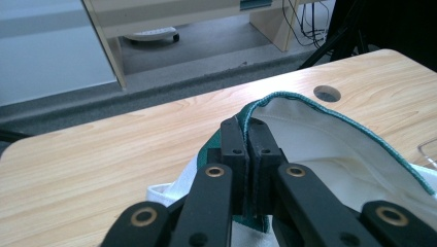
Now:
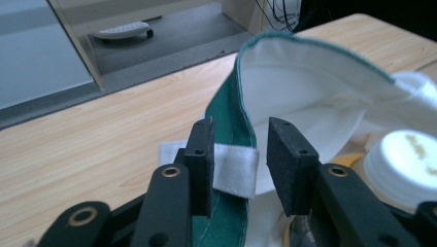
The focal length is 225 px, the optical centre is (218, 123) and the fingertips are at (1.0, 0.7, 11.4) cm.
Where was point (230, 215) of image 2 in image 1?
out of view
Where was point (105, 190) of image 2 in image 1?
[101, 219]
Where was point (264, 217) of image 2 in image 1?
out of view
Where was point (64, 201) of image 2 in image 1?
[61, 224]
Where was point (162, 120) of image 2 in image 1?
[166, 150]
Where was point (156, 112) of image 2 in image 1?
[162, 140]
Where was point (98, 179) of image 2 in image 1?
[96, 206]
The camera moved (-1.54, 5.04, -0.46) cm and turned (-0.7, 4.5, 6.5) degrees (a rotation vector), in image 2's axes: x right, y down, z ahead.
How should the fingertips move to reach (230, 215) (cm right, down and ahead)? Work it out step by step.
Same point in image 1: out of view, so can't triangulate
Depth by eye ≈ 12.7 cm
Right of the camera = (x - centre x) · depth / focal length = (230 - 218) · 12.7 / 225 = 0.7 cm
Down from the camera = (y - centre y) · depth / focal length = (215 - 123) · 12.7 / 225 = 5.2 cm
From the fingertips = (right, down, depth) - fingertips = (0.7, 5.2, 12.7) - (1.0, 0.7, 11.4) = (-0.3, 4.5, 1.3) cm
Between the fingers? no
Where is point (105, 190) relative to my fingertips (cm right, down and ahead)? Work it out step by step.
Same point in image 1: (101, 219)
Lens distortion: small
Corrected for the turn = (101, 219) rotated by (0.7, -4.5, -6.5) degrees = (91, 234)
Disparity in y = 234 - 190 = 44 px
Pixels from centre = 234 - 123 = 111 px
Depth = (focal length · move down - pixels from centre · move ahead) / disparity = (225 · 5.04 - 111 · (-0.46)) / 44 = (1134 - (-51.06)) / 44 = 1185.06 / 44 = 26.9 cm
Right of the camera ≈ -13.7 cm
Down from the camera ≈ 8.1 cm
From the fingertips = (right, down, depth) - fingertips = (-13.7, 8.1, 26.9) - (1.0, 0.7, 11.4) = (-14.7, 7.4, 15.5) cm
Between the fingers? no
